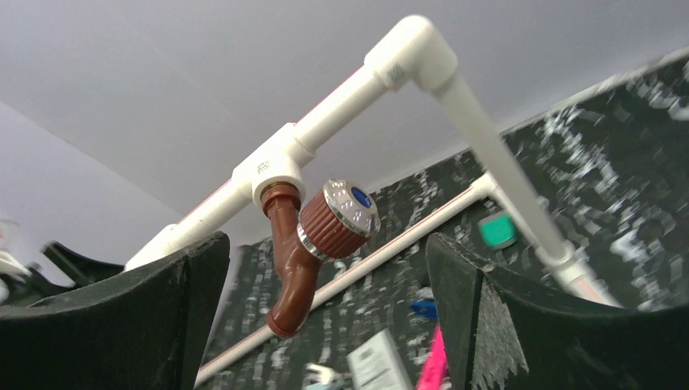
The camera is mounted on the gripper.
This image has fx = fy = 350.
Query: To drag the green eraser away from the brown faucet, should I pull it rightward in the picture?
Result: yes
Query: When the green eraser is dragged toward the photo's centre, which side of it leads, right or left?
Result: left
Query: For the brown faucet and the green eraser to be equally far from the camera by moving only the brown faucet, should the brown faucet go toward the camera or away from the camera?
Result: away from the camera
Query: If the brown faucet and the green eraser were lined up directly in front of the lens without changing how far each is from it, which would stay fully visible, the brown faucet or the green eraser?
Result: the brown faucet
